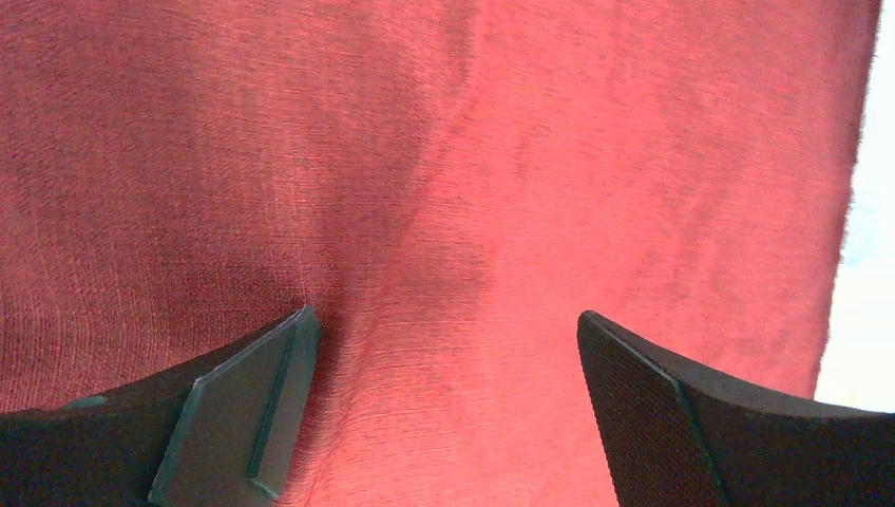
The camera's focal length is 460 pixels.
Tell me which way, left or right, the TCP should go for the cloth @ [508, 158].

Right.

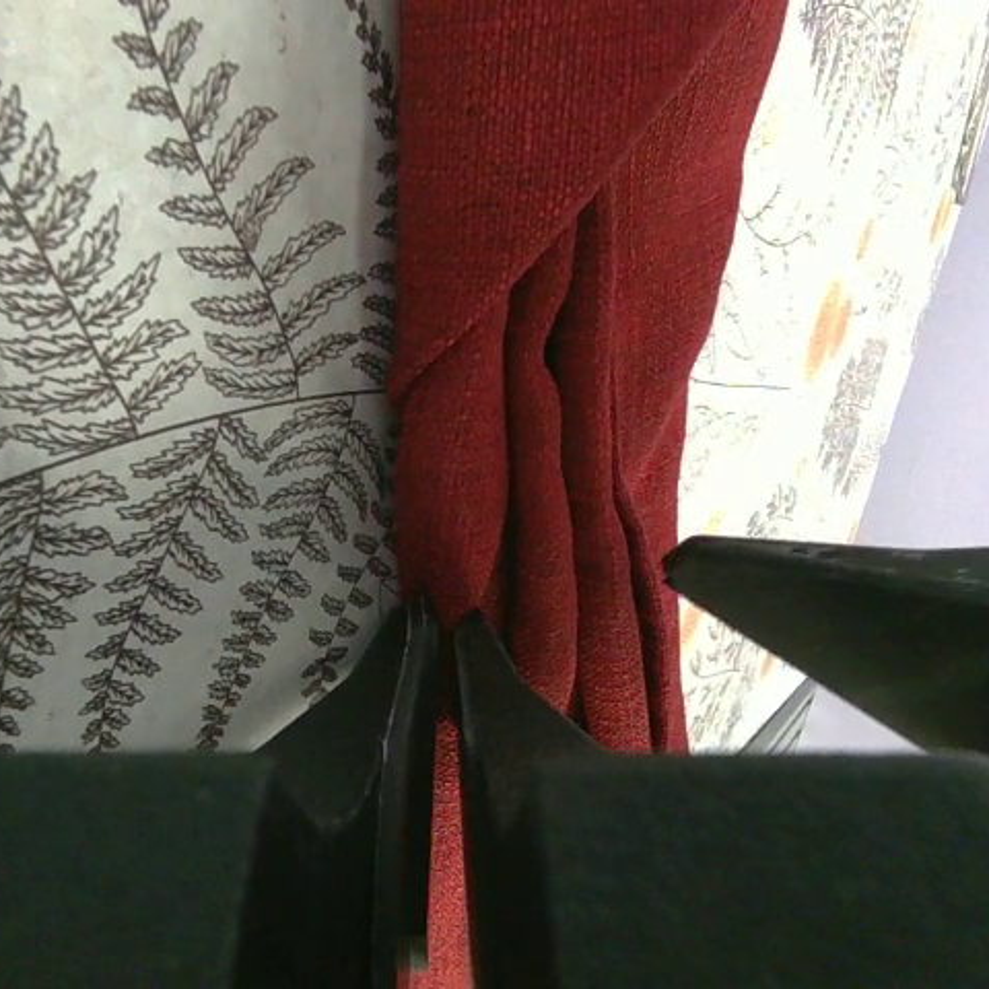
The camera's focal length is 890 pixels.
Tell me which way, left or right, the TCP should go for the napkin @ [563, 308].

Right.

